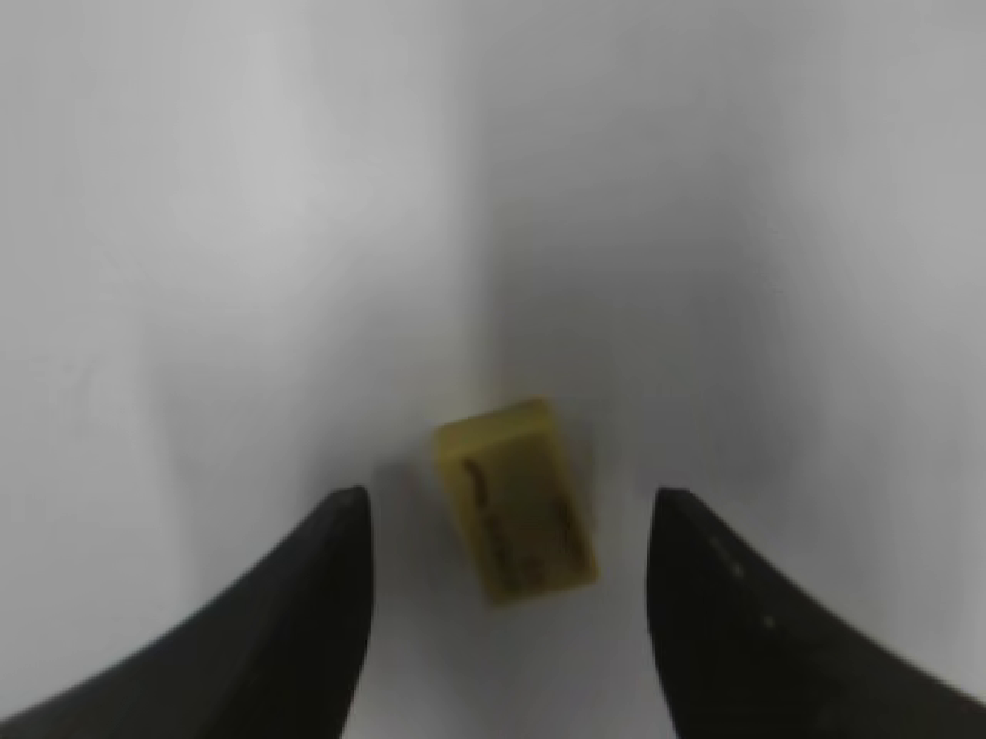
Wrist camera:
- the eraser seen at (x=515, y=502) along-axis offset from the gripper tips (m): 0.011
